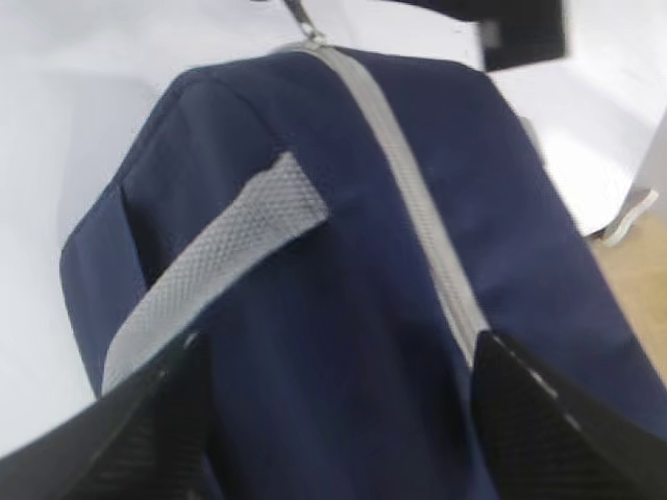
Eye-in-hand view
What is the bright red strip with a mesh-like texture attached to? The mesh-textured strip is light grey rather than red, and it is on the navy blue fabric.
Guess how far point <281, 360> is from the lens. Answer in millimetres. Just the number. 117
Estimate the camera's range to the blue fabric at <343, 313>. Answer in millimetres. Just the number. 117
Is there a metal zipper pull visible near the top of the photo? Yes, a metal zipper pull hangs at the top end of the light-coloured zipper strip.
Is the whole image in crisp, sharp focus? No, the image is rather soft, and the dark gripper parts at the bottom edge are especially blurry.
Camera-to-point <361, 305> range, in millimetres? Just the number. 118
